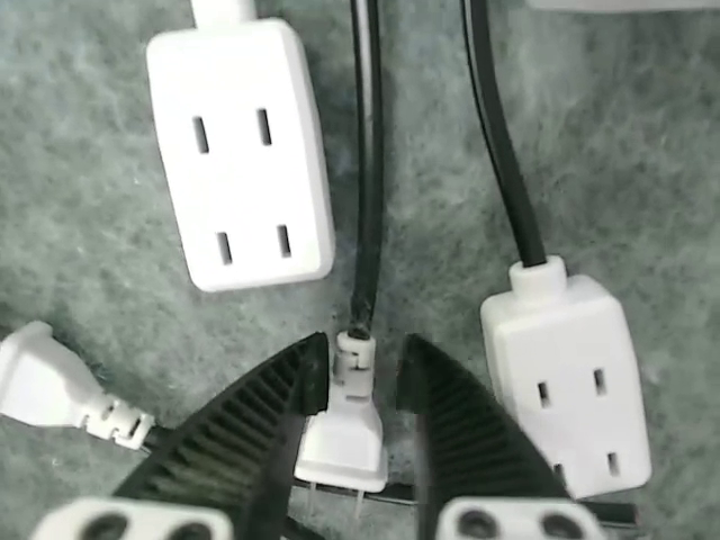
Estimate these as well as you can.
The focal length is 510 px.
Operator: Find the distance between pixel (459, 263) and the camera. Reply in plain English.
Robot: It's about 12.6 cm away.
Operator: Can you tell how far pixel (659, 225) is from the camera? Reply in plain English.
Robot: I'd estimate 12.1 cm.
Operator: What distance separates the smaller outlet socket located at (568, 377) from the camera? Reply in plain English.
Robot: Close to 11.5 cm.
